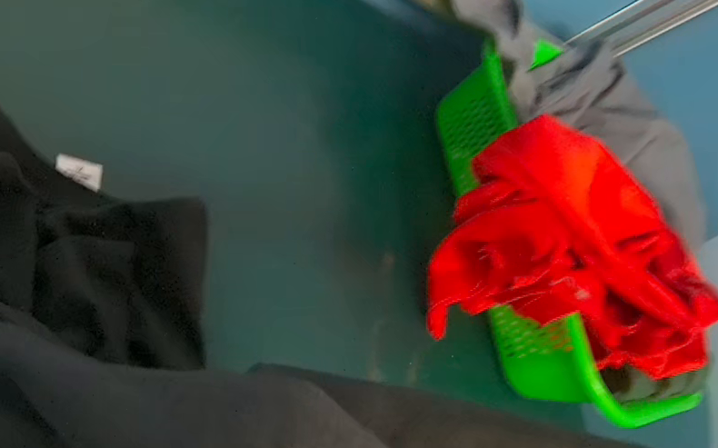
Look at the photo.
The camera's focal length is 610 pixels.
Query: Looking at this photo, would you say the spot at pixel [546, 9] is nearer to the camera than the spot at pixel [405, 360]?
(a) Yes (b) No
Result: b
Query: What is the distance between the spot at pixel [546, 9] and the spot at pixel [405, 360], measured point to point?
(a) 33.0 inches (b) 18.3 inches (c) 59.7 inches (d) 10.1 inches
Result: b
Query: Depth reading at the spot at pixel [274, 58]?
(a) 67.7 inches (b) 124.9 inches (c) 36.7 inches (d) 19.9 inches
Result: d
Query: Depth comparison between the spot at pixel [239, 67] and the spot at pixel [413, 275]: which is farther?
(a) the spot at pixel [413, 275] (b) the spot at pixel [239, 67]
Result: a
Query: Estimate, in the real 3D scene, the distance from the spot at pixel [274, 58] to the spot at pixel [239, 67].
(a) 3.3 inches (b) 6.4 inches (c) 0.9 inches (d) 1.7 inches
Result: d
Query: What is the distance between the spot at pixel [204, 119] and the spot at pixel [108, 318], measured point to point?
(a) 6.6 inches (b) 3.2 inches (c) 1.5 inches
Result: a
